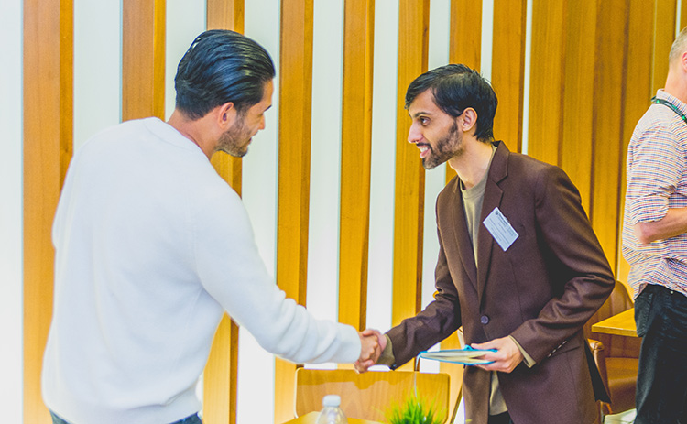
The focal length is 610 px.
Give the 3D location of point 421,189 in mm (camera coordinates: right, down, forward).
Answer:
(434, -127, 3369)

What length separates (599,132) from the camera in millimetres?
4750

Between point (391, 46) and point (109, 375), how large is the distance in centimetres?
241

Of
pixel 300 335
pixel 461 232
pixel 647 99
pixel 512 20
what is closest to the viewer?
pixel 300 335

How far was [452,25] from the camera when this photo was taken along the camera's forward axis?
11.6ft

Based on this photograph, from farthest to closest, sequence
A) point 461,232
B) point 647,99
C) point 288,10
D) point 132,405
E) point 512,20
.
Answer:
point 647,99 → point 512,20 → point 288,10 → point 461,232 → point 132,405

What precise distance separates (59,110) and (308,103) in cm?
109

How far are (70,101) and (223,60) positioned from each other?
1.14m

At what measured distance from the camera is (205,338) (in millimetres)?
1429

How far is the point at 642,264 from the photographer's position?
2.58m

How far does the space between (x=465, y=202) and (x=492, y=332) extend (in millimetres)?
466

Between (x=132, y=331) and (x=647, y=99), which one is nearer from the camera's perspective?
(x=132, y=331)

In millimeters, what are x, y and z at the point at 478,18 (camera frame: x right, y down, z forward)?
(794, -1135, 3574)

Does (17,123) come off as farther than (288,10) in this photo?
No

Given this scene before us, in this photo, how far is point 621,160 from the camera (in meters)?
4.85

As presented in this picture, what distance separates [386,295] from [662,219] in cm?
146

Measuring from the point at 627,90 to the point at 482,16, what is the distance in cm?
186

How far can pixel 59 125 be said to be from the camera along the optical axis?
2307mm

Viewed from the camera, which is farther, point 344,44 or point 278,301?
point 344,44

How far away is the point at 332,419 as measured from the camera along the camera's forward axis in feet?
6.41

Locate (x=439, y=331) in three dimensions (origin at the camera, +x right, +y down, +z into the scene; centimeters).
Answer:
(36, 45, 231)

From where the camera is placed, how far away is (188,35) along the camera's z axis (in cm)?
264

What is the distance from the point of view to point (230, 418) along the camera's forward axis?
2.78 metres
